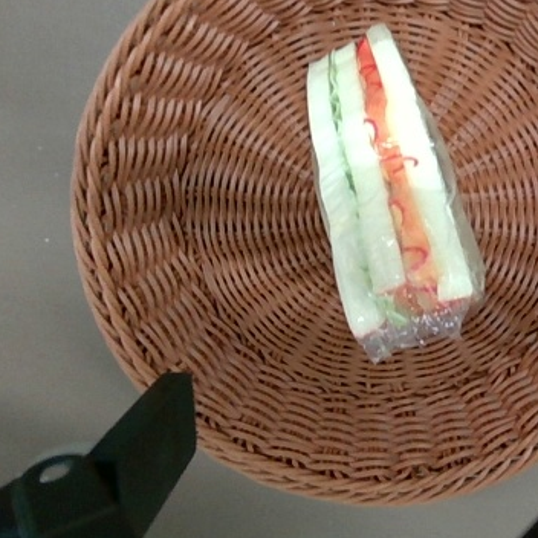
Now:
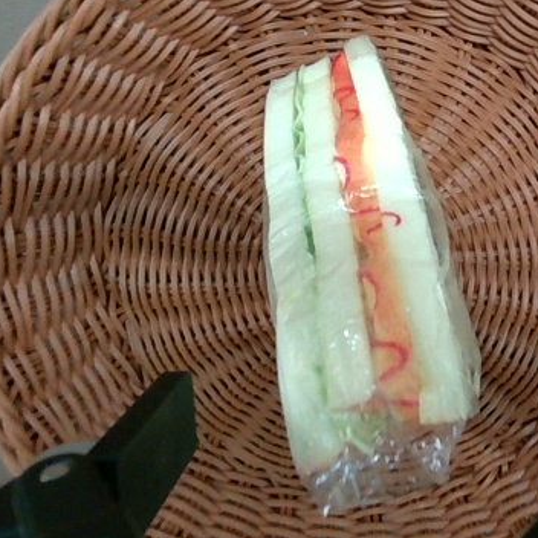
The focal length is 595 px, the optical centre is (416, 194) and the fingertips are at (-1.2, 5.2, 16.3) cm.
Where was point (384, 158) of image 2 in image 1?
[403, 118]
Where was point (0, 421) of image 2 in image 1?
[119, 337]
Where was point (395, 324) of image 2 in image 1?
[417, 233]
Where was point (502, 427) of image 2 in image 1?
[509, 337]
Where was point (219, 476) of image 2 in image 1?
[283, 384]
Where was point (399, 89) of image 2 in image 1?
[412, 64]
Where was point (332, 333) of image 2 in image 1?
[373, 240]
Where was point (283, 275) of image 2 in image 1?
[333, 207]
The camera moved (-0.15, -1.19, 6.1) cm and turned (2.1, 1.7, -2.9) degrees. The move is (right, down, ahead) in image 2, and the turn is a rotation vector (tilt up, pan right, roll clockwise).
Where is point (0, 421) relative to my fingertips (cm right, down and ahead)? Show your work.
Same point in image 1: (119, 337)
Lens distortion: small
Corrected for the turn = (119, 337) rotated by (-2.1, -1.7, 2.9) degrees = (86, 347)
Shift in x = 86 - 0 = 86 px
Pixels from centre = 86 - 416 = -330 px
Depth = (focal length × move right - pixels from centre × move ahead) / shift = (595 × (-0.15) - (-330) × 6.1) / 86 = (-89.25 - (-2013)) / 86 = 1923.75 / 86 = 22.4 cm
Right of the camera = (x - centre x) × depth / focal length = (0 - 416) × 22.4 / 595 = -15.7 cm
Down from the camera = (y - centre y) × depth / focal length = (421 - 194) × 22.4 / 595 = 8.5 cm
Offset = (right, down, depth) - fingertips = (-15.7, 8.5, 22.4) - (-1.2, 5.2, 16.3) = (-14.5, 3.3, 6.1) cm
Would closing now pinch that exact spot? no
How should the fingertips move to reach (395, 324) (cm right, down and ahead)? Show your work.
Same point in image 1: (417, 233)
Lens distortion: small
Corrected for the turn = (417, 233) rotated by (-2.1, -1.7, 2.9) degrees = (397, 255)
Shift in y = 255 - 324 = -69 px
Pixels from centre = 255 - 194 = 61 px
Depth = (focal length × move down - pixels from centre × move ahead) / shift = (595 × (-1.19) - 61 × 6.1) / (-69) = (-708.05 - 372.1) / (-69) = -1080.15 / (-69) = 15.7 cm
Right of the camera = (x - centre x) × depth / focal length = (395 - 416) × 15.7 / 595 = -0.6 cm
Down from the camera = (y - centre y) × depth / focal length = (324 - 194) × 15.7 / 595 = 3.4 cm
Offset = (right, down, depth) - fingertips = (-0.6, 3.4, 15.7) - (-1.2, 5.2, 16.3) = (0.6, -1.8, -0.6) cm
Would closing now pinch that exact spot? no
